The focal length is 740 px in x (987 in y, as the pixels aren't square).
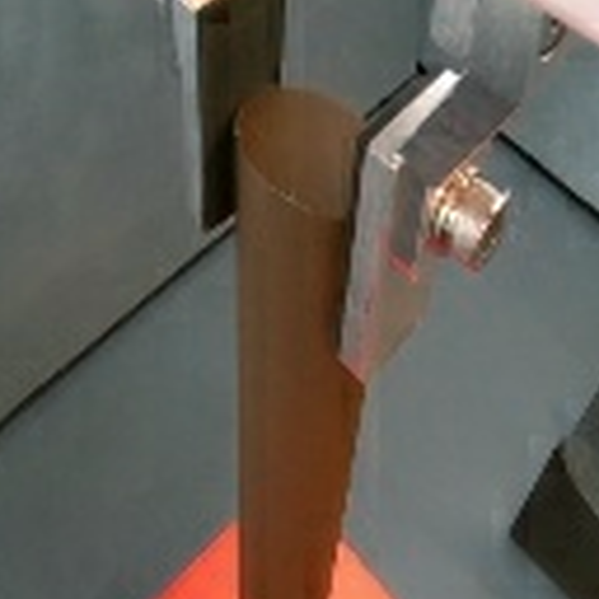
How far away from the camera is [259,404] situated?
182 mm

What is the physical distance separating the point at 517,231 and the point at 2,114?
1.227 ft

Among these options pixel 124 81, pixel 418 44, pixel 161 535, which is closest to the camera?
pixel 161 535

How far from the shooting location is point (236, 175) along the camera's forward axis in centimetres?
16.0

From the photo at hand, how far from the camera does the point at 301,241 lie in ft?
0.49

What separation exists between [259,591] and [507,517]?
25.5 centimetres

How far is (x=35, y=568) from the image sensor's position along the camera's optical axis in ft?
1.28

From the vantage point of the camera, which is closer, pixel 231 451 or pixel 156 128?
pixel 231 451

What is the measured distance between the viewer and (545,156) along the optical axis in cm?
61.5

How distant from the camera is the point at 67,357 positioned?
455mm

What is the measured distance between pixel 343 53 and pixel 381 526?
0.29 m

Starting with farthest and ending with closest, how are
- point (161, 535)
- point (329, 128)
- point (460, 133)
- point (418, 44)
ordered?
1. point (418, 44)
2. point (161, 535)
3. point (329, 128)
4. point (460, 133)

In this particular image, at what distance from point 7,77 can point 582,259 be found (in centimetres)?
41.7

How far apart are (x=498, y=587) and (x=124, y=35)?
0.34 meters

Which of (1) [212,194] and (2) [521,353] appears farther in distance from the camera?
(2) [521,353]

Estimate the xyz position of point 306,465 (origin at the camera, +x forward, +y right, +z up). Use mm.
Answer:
(191, 2, -33)

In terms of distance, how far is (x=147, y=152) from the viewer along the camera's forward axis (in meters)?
0.49

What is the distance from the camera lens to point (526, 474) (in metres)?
0.47

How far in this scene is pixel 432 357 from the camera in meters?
0.50

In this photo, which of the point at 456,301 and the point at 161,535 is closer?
the point at 161,535

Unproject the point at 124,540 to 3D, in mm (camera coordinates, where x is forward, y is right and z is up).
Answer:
(406, -100, -103)

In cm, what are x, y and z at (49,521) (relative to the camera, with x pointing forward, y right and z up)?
(40.5, -14.4, -9.5)

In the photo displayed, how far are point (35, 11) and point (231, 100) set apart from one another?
333 mm
